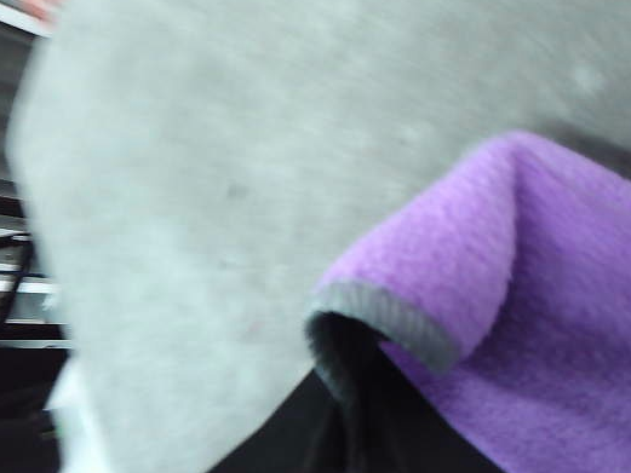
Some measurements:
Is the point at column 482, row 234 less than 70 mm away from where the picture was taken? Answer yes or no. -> No.
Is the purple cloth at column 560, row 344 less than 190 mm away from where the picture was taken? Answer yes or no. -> Yes.
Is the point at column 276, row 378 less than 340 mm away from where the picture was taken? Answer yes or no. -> Yes.
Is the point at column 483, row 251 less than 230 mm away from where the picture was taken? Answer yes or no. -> Yes.
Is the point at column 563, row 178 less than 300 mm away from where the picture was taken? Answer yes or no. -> Yes.
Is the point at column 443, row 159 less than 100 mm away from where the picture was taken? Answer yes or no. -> No.
